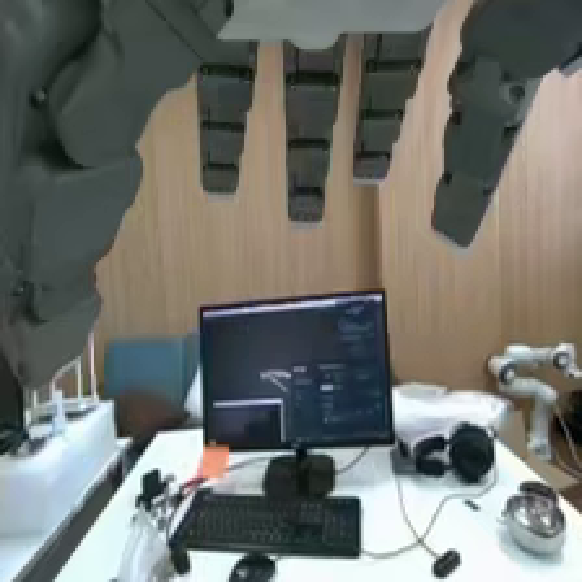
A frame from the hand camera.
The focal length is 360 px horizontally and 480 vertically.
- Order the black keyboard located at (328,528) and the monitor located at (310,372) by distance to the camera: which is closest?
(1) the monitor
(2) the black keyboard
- 2
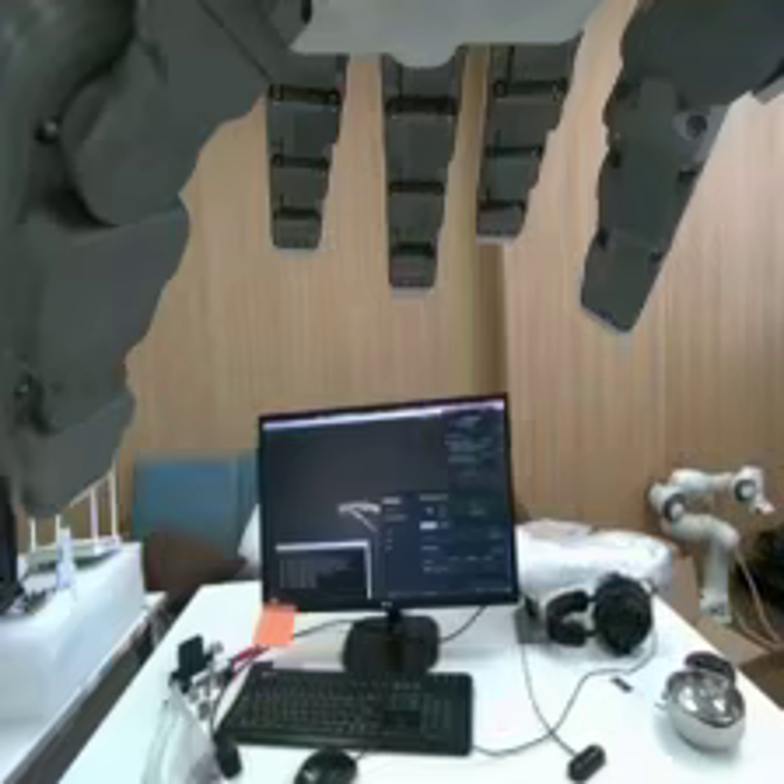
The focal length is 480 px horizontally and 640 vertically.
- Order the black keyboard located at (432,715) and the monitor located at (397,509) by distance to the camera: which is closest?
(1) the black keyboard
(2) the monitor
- 1
